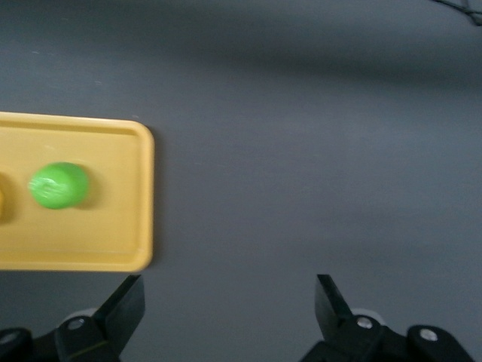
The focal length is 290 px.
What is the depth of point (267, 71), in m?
0.517
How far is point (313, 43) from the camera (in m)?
0.519
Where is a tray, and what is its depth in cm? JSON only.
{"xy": [113, 234], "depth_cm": 52.9}
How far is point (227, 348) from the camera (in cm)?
59.0
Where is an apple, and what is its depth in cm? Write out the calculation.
Position in the image: (59, 185)
Edge pixels: (58, 162), (58, 209)
Size in pixels = 209 - 162 = 47 px
True size: about 7.5 cm
Depth = focal length * true size / size in pixels = 290 * 7.5 / 47 = 46.3 cm
